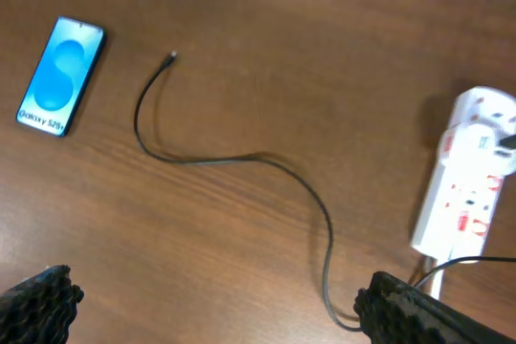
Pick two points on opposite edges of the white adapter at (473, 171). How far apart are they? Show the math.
Physical size ~ 21.5 cm
Edge pixels: (437, 262), (505, 93)
Size in pixels = sqrt((505 - 437)**2 + (262 - 93)**2) = 182 px
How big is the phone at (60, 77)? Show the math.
Physical size ~ 15.9 cm
Edge pixels: (39, 129), (83, 23)
Size in pixels = sqrt((83 - 39)**2 + (129 - 23)**2) = 115 px
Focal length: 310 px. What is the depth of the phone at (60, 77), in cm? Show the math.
Distance from the camera = focal length * physical size / size in pixels = 310 * 15.9 / 115 = 42.9 cm
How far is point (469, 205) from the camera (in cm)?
34.9
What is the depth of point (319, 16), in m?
0.419
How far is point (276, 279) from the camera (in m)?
0.375
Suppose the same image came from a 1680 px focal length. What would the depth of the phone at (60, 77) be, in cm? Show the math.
Distance from the camera = focal length * physical size / size in pixels = 1680 * 15.9 / 115 = 232.3 cm
